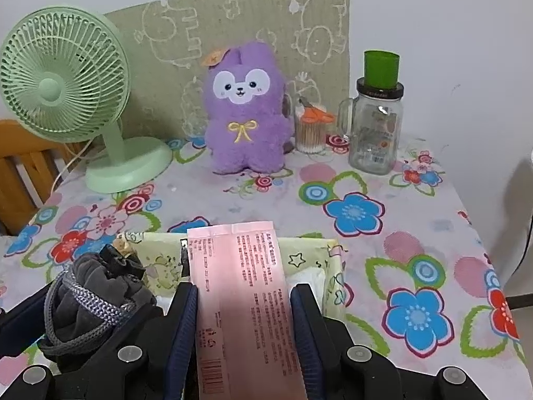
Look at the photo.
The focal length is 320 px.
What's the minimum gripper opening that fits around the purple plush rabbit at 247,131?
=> 4.7 inches
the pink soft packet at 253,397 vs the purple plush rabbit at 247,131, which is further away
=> the purple plush rabbit
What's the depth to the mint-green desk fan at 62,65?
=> 13.1 inches
